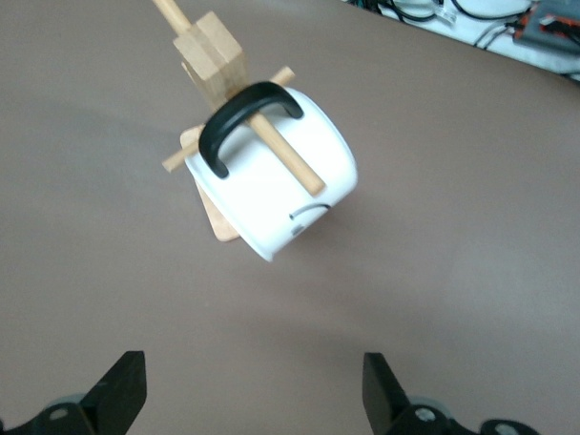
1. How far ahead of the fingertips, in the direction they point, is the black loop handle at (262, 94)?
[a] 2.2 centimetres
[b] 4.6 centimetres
[b] 4.6 centimetres
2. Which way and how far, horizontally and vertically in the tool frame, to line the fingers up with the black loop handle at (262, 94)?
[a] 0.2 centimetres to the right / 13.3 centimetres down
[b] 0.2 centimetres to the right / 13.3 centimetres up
[b] 0.2 centimetres to the right / 13.3 centimetres up
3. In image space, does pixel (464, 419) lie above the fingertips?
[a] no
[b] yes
[a] no
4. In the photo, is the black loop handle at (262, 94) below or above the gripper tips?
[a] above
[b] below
[a] above
